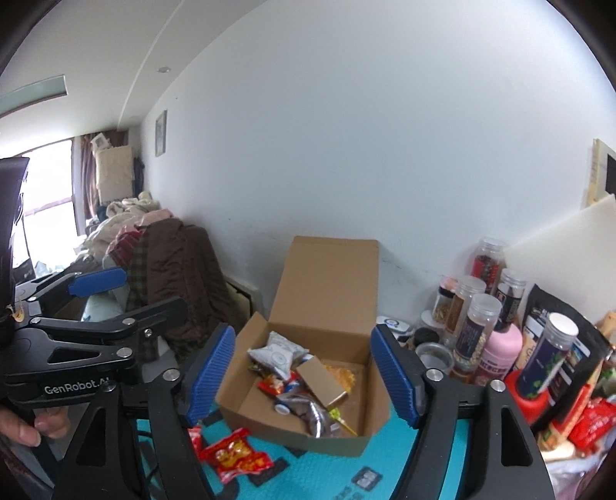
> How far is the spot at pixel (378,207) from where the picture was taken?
55.4 centimetres
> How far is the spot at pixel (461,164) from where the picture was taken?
38.6 centimetres
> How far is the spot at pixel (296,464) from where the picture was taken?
27.0 centimetres
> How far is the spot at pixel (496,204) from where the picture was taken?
35.6 centimetres
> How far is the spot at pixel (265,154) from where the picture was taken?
76.4 centimetres
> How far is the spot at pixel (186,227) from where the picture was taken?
88.0 centimetres
